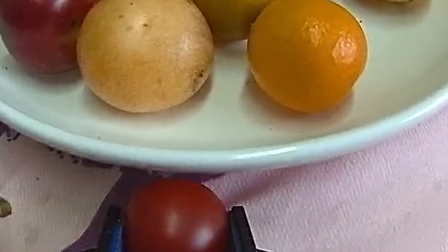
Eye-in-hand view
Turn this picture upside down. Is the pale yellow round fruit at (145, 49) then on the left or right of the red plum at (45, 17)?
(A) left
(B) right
(A) left
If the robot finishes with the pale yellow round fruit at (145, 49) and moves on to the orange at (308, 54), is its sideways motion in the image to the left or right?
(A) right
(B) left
(A) right
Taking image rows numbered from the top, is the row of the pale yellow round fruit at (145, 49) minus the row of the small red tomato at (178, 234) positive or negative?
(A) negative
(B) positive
(A) negative
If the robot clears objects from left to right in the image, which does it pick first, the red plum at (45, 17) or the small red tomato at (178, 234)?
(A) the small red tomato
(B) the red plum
(B) the red plum
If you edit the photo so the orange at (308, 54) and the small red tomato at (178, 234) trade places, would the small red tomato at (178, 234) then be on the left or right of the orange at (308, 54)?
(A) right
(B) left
(A) right
